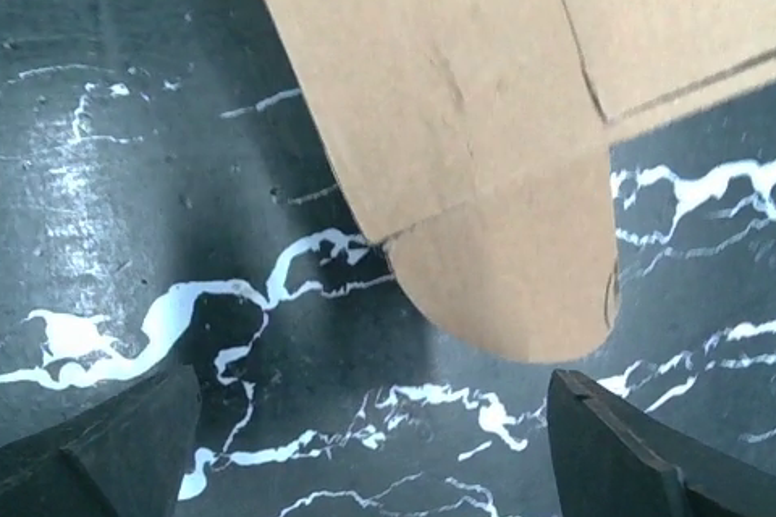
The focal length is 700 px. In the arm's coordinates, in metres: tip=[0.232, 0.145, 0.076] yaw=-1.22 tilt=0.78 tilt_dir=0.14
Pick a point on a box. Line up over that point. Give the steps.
Box: pixel (510, 33)
Going straight down, the gripper lands at: (330, 335)
Error right in the picture ~ 0.030 m
Error up in the picture ~ 0.072 m
Picture right, in the arm's axes = (cos(yaw), sin(yaw)) = (cos(-1.22), sin(-1.22)) = (0.344, -0.939)
Picture up, in the arm's axes = (-sin(yaw), cos(yaw)) = (0.939, 0.344)
Move = error right * picture right + error up * picture up = 0.030 * (0.344, -0.939) + 0.072 * (0.939, 0.344) = (0.078, -0.003) m
Goal = tip + move = (0.232, 0.145) + (0.078, -0.003) = (0.310, 0.142) m
Distance to move = sqrt(0.078**2 + (-0.003)**2) = 0.078 m
Already lined up (within 0.02 m)? 0.078 >= 0.02, so no
